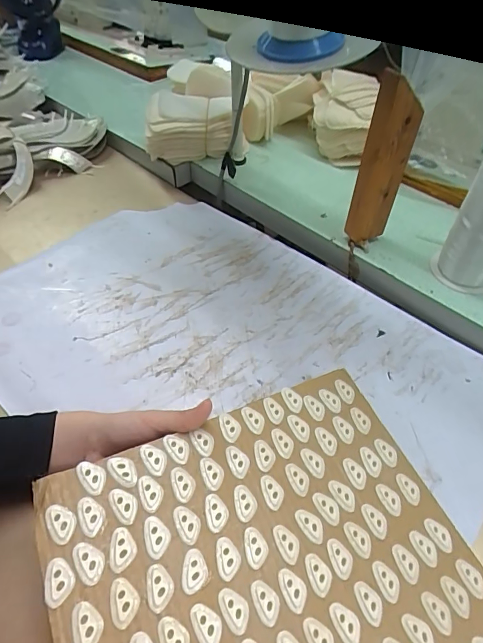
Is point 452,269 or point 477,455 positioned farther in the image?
point 452,269

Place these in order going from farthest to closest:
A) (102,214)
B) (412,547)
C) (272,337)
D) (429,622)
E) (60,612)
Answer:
(102,214), (272,337), (412,547), (429,622), (60,612)

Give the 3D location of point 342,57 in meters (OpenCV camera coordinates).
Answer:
(0.079, -0.207, 0.330)

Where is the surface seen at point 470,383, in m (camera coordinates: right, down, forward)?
(0.241, 0.066, 0.444)

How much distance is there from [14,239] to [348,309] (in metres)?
0.45

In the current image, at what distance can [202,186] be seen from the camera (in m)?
0.67

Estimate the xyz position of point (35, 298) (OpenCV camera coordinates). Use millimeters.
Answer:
(-249, -28, 510)

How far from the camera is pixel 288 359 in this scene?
46.4cm

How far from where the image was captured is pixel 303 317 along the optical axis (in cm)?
50.2

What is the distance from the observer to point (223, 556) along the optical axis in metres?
0.29

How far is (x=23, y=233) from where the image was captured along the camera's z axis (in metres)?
0.58

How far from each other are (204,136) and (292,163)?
6.03 inches

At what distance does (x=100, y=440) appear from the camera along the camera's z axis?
13.59 inches

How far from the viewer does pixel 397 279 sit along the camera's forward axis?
0.51 meters

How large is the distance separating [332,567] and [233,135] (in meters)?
0.54

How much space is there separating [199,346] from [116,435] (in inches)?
6.04

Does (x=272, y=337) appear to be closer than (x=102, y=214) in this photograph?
Yes

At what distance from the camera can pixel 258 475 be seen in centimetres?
32.9

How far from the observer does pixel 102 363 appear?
0.45 metres

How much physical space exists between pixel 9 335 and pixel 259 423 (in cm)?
30.6

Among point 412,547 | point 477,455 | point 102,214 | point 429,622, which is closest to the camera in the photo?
point 429,622

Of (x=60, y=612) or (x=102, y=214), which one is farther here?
(x=102, y=214)

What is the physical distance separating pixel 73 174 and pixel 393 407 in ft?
1.93
